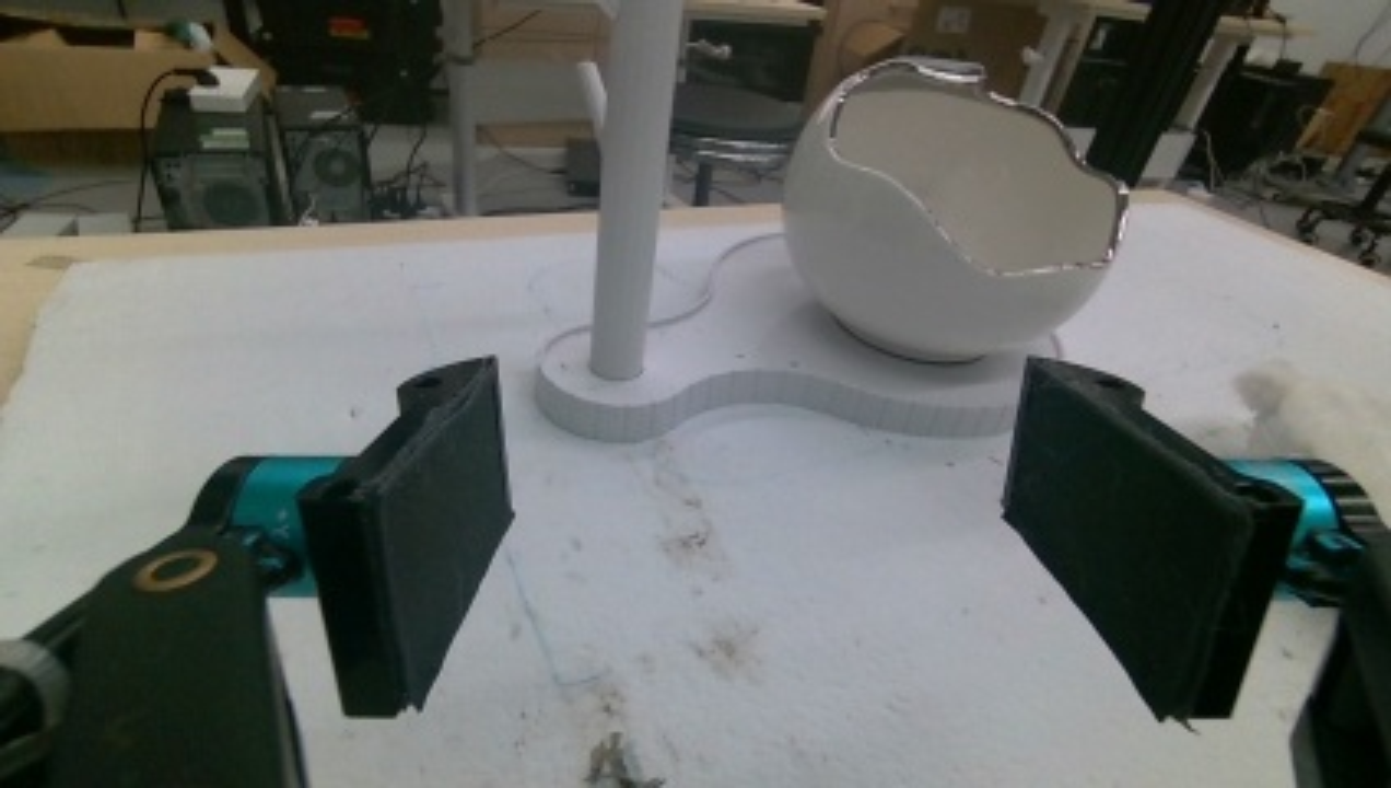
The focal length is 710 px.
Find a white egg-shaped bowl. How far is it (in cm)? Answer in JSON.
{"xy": [910, 218], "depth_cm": 24.8}
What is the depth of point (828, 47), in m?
2.682
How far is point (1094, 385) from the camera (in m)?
0.093
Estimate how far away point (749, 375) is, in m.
0.281
